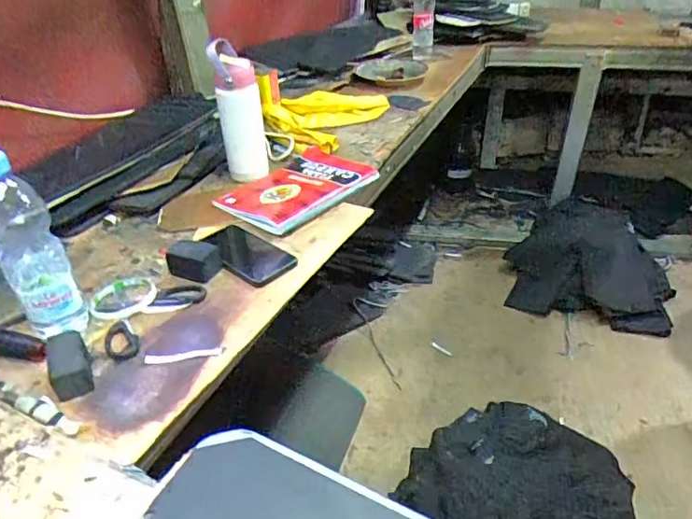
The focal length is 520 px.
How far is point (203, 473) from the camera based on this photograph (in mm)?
473

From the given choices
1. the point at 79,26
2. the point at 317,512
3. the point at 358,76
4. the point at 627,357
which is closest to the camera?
the point at 317,512

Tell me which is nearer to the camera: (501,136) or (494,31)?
(494,31)

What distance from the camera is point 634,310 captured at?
172.3 cm

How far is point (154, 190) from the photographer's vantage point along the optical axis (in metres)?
0.91

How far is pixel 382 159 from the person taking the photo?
107.4cm

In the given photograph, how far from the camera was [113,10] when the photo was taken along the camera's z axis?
3.561ft

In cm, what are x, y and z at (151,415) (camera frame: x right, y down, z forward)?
(-20.5, 16.6, 55.9)

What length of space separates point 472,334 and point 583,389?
1.203ft

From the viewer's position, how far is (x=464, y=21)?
5.378ft

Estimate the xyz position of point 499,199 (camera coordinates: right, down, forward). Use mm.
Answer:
(666, -261, 2246)

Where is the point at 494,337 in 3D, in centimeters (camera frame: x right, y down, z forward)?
(48.6, 25.5, 169.1)

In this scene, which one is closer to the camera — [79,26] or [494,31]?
[79,26]

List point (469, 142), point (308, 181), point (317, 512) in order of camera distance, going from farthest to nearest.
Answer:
point (469, 142)
point (308, 181)
point (317, 512)

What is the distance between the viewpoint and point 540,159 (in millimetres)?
2403

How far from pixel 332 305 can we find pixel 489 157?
1.11m

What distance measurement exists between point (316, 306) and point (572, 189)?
3.881ft

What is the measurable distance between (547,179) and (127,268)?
204.8 centimetres

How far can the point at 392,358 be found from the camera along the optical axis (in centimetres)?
162.8

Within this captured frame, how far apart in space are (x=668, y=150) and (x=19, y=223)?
2491mm

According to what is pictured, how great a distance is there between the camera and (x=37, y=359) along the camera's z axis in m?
0.62

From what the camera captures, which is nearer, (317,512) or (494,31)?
(317,512)

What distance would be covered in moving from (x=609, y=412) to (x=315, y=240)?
3.834 feet
